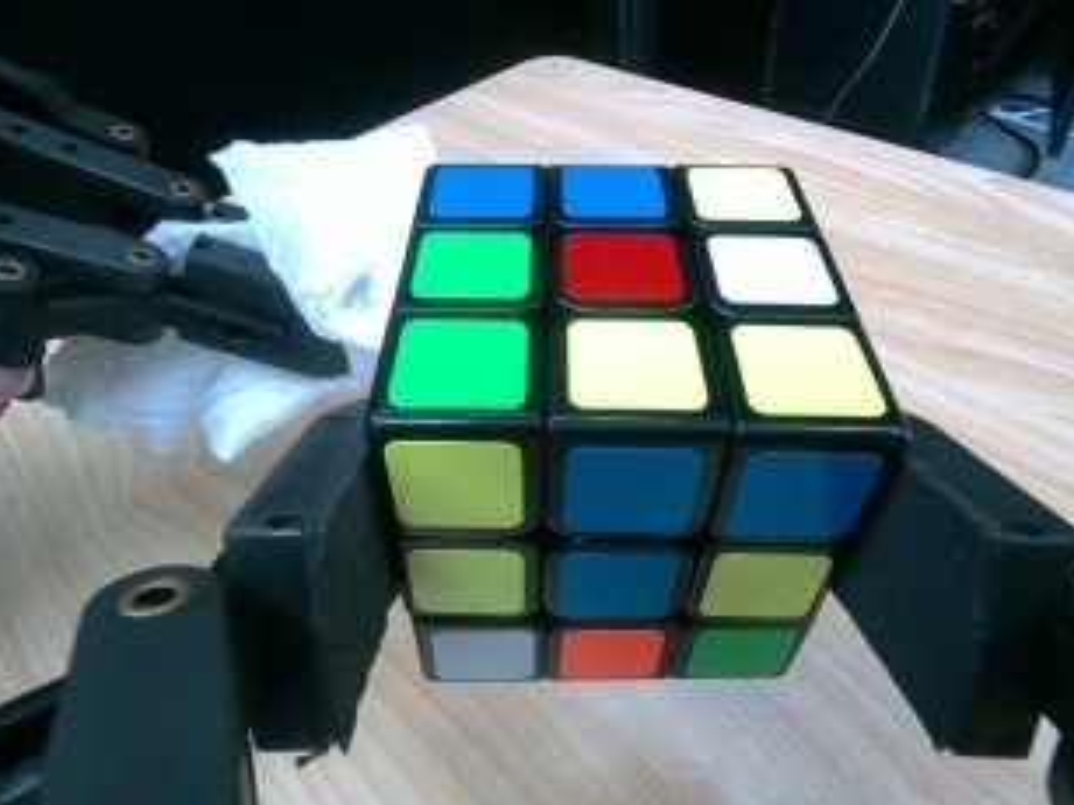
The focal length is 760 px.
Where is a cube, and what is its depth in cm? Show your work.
Location: (620, 421)
Endpoints: (365, 423), (900, 423)
Size in the image = 900 - 365 = 535 px
True size ≈ 5.0 cm
Distance from the camera = focal length * true size / size in the image = 760 * 5.0 / 535 = 7.1 cm
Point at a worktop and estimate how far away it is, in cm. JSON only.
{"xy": [1023, 299], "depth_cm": 29.0}
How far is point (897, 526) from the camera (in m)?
0.07
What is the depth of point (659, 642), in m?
0.09
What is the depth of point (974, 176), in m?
0.36
